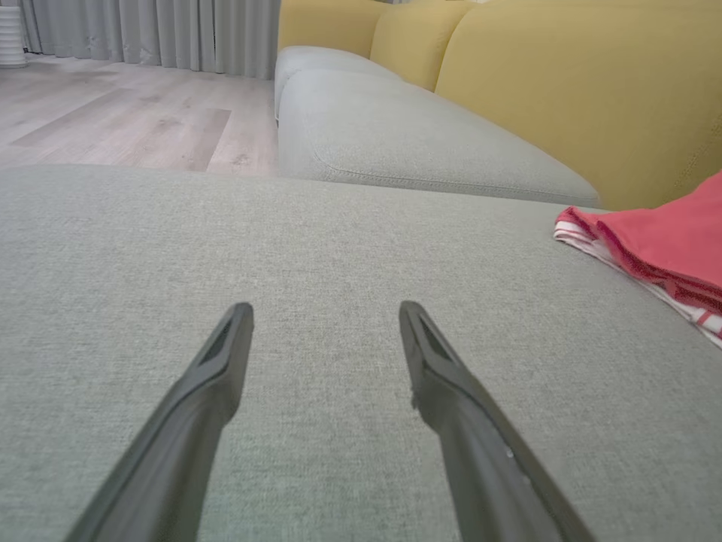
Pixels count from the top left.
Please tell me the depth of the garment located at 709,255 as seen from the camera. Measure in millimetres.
272 mm
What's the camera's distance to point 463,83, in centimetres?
132.3 cm
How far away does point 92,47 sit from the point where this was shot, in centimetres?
284.2 cm
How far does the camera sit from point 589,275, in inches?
11.3 in
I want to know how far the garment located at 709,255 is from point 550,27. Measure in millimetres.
919 mm
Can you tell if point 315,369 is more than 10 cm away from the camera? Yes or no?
yes
